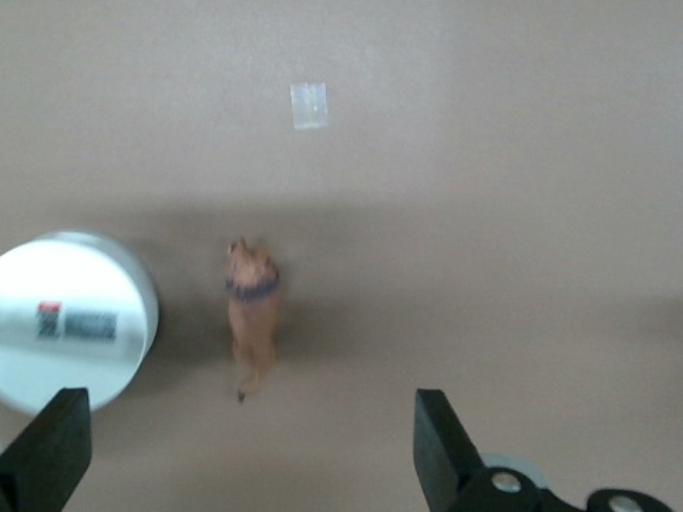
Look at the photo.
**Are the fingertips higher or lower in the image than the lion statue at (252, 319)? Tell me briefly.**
The fingertips are lower in the image.

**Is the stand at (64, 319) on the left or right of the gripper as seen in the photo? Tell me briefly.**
It's left for the stand at (64, 319).

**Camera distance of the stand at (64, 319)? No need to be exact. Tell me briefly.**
The depth is 14 inches.

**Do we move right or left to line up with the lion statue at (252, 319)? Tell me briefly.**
Should be left.

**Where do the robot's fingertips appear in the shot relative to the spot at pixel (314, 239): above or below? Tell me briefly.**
In the shot, the robot's fingertips are below the spot at pixel (314, 239).

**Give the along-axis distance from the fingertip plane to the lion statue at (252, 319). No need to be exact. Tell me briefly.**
Approx. 7 inches.

